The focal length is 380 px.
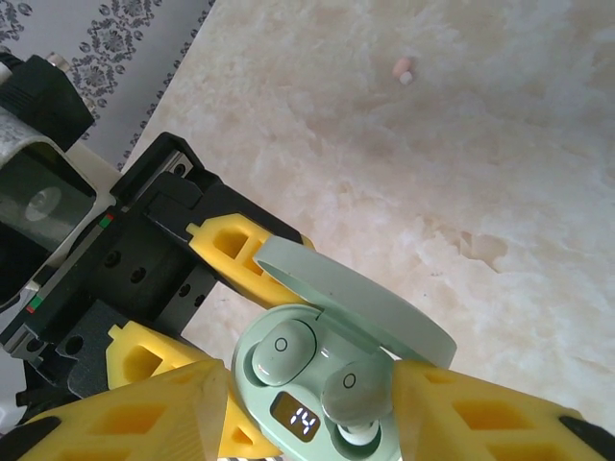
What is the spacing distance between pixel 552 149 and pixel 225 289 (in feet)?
1.179

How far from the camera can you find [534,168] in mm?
316

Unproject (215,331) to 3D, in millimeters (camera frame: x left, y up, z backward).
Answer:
(109, -115, -446)

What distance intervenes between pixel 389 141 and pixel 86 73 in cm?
47.4

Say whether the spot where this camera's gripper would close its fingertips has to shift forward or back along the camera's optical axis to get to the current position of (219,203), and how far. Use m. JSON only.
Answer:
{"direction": "forward", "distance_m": 0.049}

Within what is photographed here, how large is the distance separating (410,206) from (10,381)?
0.410m

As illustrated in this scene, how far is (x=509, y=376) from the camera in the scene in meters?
0.295

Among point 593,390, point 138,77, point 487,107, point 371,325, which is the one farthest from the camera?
point 138,77

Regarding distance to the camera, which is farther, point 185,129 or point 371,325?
point 185,129

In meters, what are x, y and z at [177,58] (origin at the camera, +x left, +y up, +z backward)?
(0.224, 0.304, -0.646)

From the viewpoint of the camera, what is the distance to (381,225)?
373mm

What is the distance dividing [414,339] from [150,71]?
676mm

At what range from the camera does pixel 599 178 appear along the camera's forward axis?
29.2 centimetres

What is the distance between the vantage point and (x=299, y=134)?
1.455ft

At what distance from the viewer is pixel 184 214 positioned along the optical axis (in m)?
0.142

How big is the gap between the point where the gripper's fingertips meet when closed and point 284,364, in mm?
17

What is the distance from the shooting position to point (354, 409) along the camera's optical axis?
0.098 m

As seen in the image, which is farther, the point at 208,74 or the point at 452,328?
the point at 208,74

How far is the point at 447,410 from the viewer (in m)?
0.066

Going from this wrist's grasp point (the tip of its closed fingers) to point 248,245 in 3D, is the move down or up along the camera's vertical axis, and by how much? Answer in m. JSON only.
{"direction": "up", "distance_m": 0.032}

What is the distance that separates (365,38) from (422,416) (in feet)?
1.440

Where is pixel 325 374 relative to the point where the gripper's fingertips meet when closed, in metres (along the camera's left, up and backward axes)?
(-0.004, -0.004, -0.013)

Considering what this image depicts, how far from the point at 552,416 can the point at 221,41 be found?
0.601 metres

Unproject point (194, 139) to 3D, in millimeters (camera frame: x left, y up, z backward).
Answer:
(160, 134, -533)

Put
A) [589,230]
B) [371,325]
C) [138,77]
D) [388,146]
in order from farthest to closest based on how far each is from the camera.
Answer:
[138,77]
[388,146]
[589,230]
[371,325]

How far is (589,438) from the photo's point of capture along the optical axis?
58 millimetres

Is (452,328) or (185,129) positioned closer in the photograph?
(452,328)
